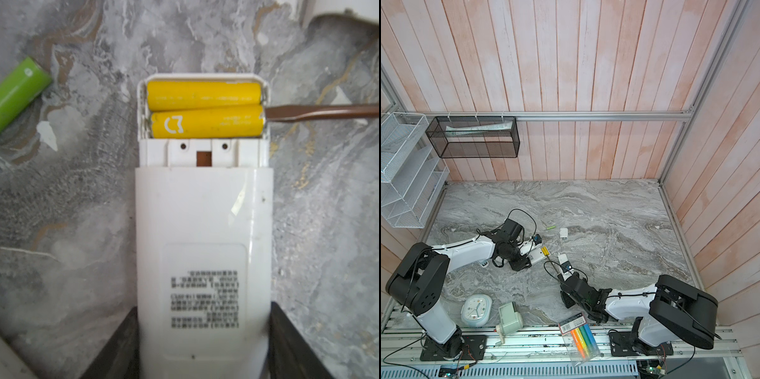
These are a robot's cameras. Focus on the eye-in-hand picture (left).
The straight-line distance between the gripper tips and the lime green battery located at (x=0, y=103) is 116 mm.
